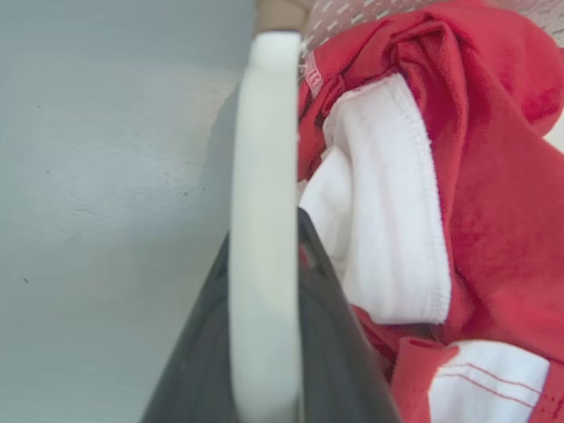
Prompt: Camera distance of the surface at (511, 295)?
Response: Its depth is about 0.128 m.

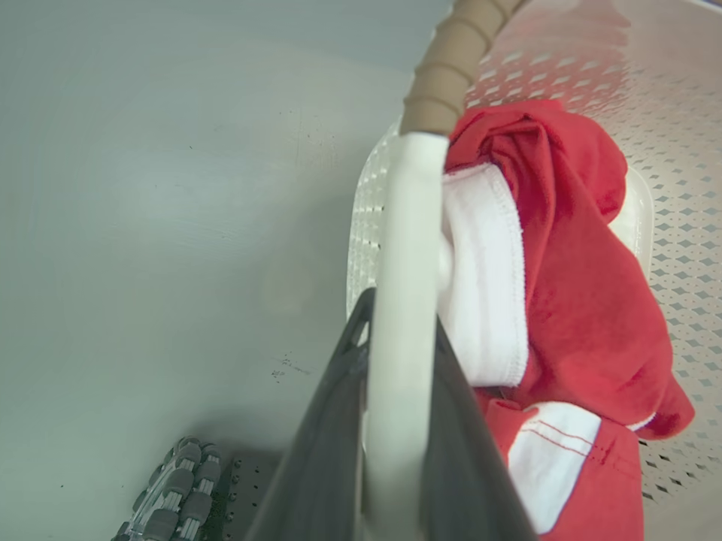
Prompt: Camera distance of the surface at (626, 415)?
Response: Its depth is about 0.130 m.

